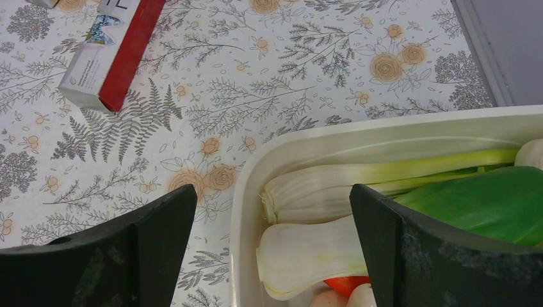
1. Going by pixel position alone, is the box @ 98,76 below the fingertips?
No.
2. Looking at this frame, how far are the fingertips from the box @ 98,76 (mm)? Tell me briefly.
260 millimeters away.
